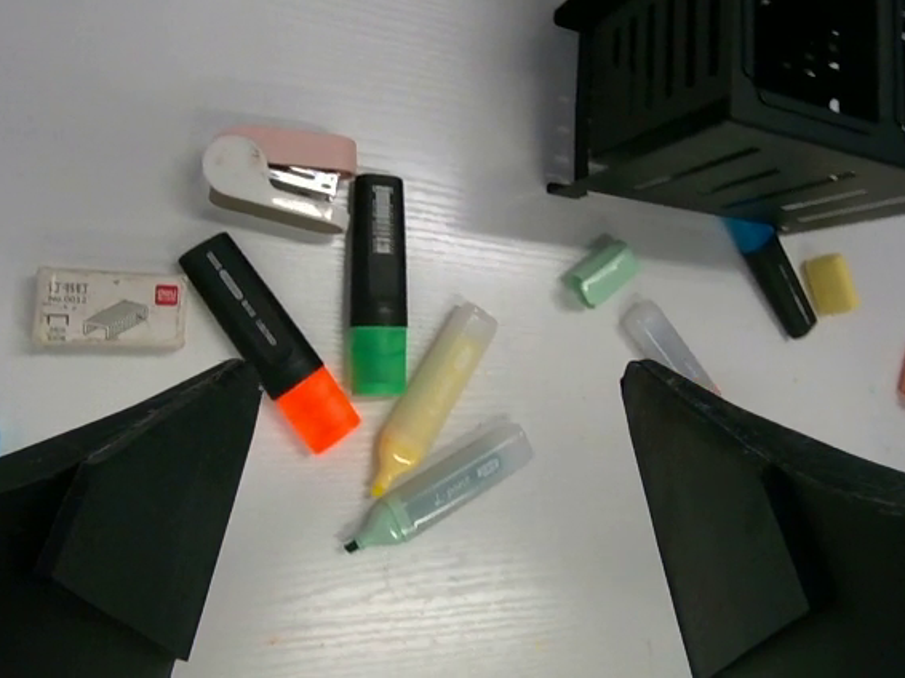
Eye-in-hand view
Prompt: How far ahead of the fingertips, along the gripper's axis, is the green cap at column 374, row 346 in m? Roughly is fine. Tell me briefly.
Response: 0.08 m forward.

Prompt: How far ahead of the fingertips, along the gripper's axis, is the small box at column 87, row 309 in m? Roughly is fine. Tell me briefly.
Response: 0.07 m forward.

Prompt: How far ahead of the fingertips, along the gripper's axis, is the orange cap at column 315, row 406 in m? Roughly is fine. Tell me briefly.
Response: 0.06 m forward.

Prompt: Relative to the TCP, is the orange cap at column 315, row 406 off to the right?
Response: no

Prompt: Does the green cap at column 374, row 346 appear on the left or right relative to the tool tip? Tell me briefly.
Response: Left, as far as I can tell.

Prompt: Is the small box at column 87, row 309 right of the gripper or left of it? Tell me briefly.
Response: Left!

